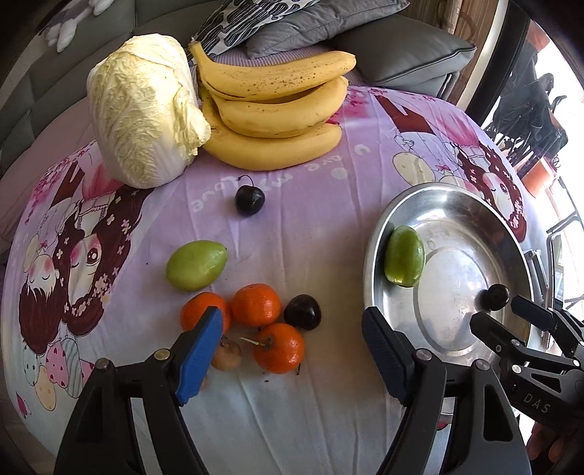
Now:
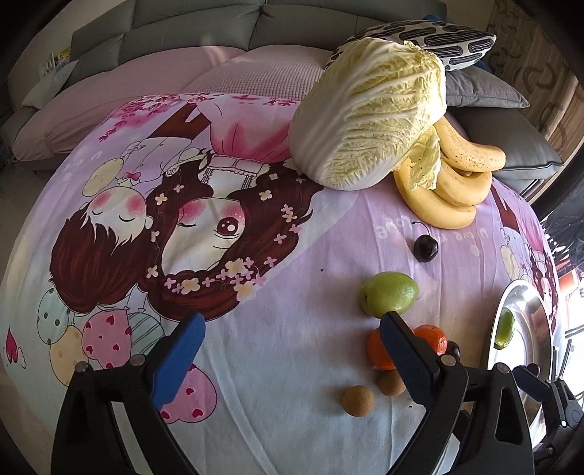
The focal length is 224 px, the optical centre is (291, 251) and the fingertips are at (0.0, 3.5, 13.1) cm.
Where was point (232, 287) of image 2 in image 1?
[99, 299]
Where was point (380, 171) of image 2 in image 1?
[170, 154]
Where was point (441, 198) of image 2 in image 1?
[260, 139]
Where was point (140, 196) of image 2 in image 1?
[49, 257]
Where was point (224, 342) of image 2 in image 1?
[102, 342]
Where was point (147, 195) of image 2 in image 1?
[52, 254]
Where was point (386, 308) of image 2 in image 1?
[188, 282]
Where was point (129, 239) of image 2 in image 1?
[51, 290]
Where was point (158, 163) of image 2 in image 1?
[54, 227]
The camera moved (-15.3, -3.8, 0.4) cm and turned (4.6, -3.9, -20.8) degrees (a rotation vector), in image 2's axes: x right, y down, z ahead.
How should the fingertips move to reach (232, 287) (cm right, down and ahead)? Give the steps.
In image 1: (99, 299)
Lens distortion: too large to triangulate
Depth ~ 17.9 cm
Right of the camera = (x - centre x) * depth / focal length = (232 - 291) * 17.9 / 224 = -4.7 cm
Down from the camera = (y - centre y) * depth / focal length = (287 - 251) * 17.9 / 224 = 2.9 cm
From the fingertips = (right, down, depth) - fingertips = (-4.7, 2.9, 17.9) - (0.0, 3.5, 13.1) = (-4.7, -0.6, 4.8) cm
Between the fingers? no
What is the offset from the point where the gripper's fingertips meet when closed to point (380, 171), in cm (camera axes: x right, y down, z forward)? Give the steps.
In image 1: (170, 154)
Lens distortion: too large to triangulate
Depth ~ 18.3 cm
Right of the camera ~ 8.2 cm
Down from the camera ~ -7.3 cm
From the fingertips = (right, down, depth) - fingertips = (8.2, -7.3, 18.3) - (0.0, 3.5, 13.1) = (8.2, -10.8, 5.2) cm
Between the fingers? no
